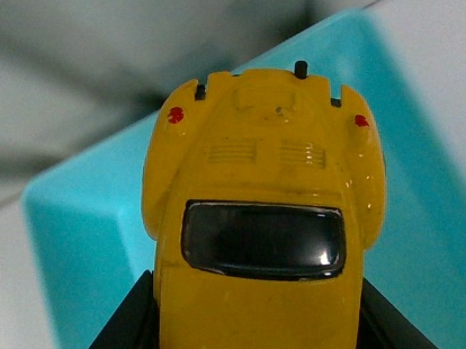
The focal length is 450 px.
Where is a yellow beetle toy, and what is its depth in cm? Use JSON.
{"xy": [260, 242], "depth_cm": 7.4}
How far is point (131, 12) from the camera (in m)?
0.224
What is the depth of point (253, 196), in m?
0.075
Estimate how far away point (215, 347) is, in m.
0.073
